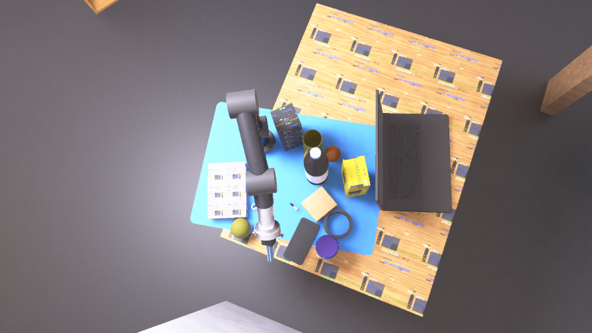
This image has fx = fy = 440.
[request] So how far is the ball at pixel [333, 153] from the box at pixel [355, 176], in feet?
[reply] 0.6
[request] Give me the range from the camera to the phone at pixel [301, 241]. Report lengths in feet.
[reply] 4.8
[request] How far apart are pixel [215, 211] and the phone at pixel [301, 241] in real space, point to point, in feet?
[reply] 1.0
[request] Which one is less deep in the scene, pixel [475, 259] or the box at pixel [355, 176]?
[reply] box at pixel [355, 176]
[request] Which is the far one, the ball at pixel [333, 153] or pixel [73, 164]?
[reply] pixel [73, 164]
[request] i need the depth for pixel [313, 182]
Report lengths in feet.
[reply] 4.7
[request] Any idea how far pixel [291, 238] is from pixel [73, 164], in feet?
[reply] 4.6
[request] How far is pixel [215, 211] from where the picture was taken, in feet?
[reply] 4.8
